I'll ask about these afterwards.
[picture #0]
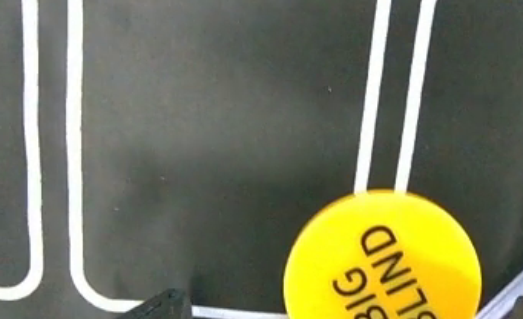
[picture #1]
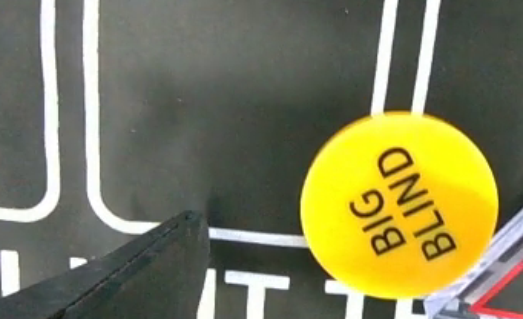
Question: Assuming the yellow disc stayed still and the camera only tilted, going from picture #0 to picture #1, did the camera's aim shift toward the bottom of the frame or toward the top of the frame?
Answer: toward the bottom of the frame

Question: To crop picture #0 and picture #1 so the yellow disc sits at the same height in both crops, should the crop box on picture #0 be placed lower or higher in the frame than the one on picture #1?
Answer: lower

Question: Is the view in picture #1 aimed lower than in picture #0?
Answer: yes

